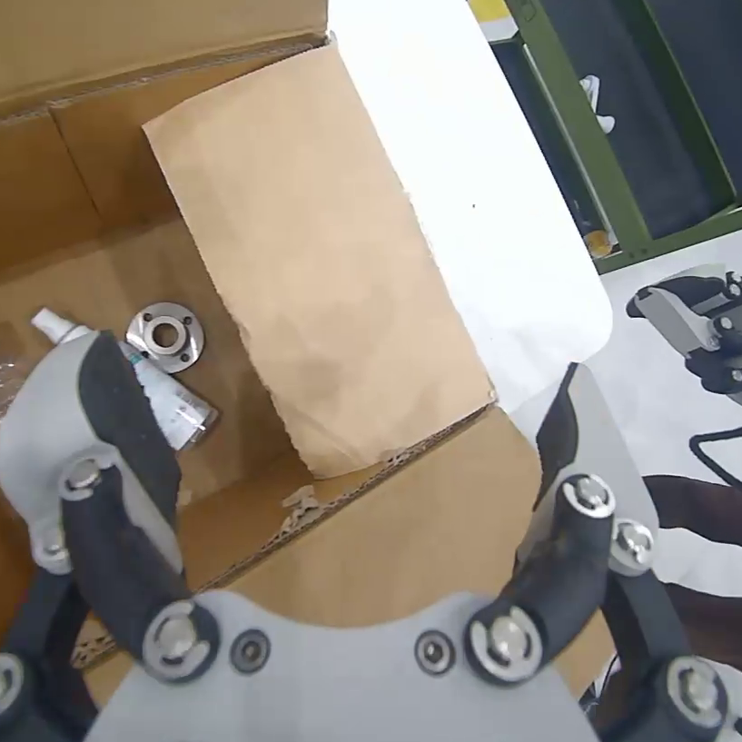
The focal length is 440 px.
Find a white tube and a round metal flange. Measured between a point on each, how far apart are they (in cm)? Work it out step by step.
White tube: at (167, 401), depth ≈ 31.0 cm
Round metal flange: at (167, 334), depth ≈ 34.1 cm
Difference across the image ≈ 5.1 cm
Depth difference = 34.1 − 31.0 = 3.1 cm
Distance = √(difference across the image² + depth difference²) = √(5.1² + 3.1²) = 6.0 cm
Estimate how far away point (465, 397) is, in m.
0.248
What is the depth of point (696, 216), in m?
0.883
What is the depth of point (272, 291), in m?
0.238
